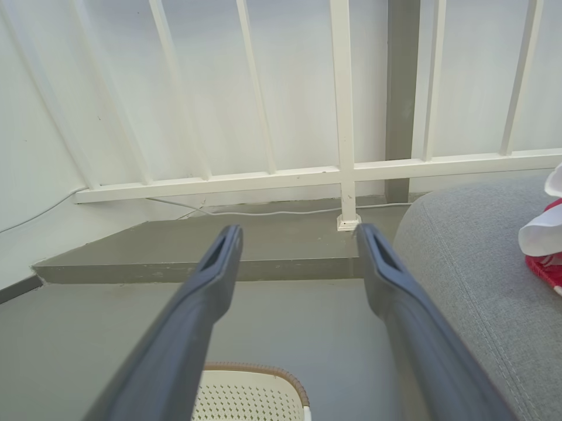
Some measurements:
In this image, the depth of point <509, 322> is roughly 238 millimeters.
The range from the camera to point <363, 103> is 882 millimeters.
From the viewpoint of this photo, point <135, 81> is 925 millimeters away.
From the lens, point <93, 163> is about 896 millimeters away.
